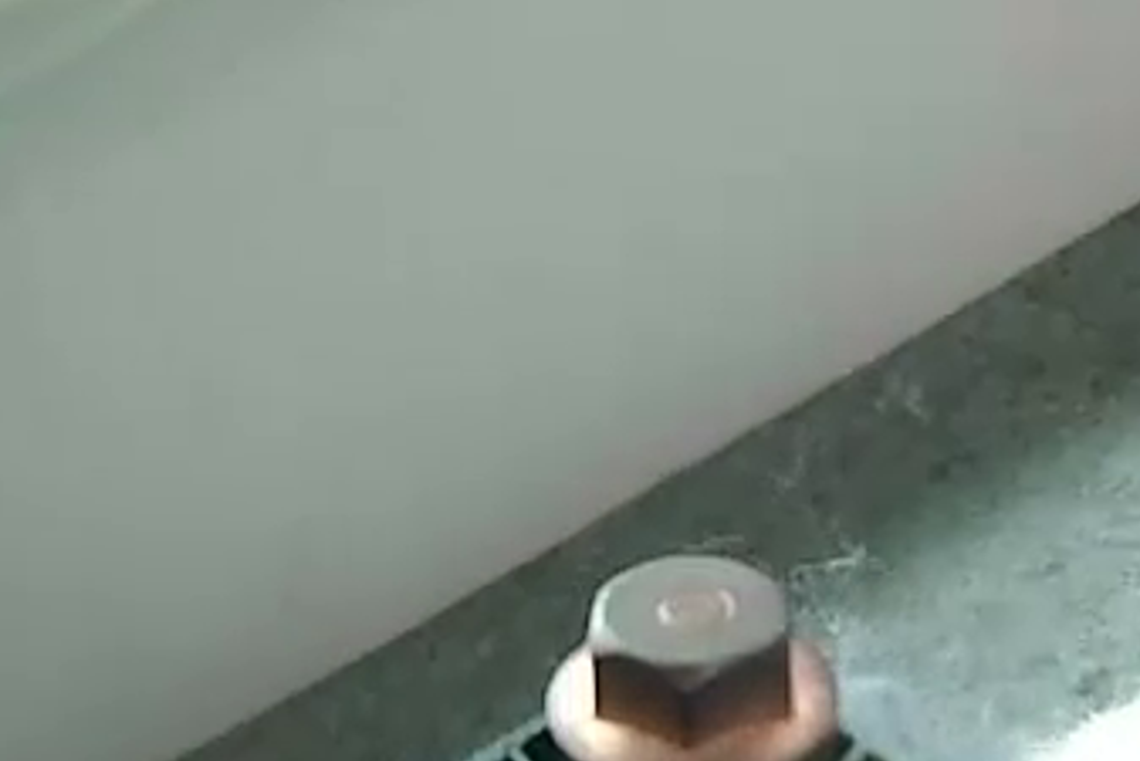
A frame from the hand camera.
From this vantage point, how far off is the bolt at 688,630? Its depth is about 118 mm.
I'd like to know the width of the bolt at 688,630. About 16 mm.
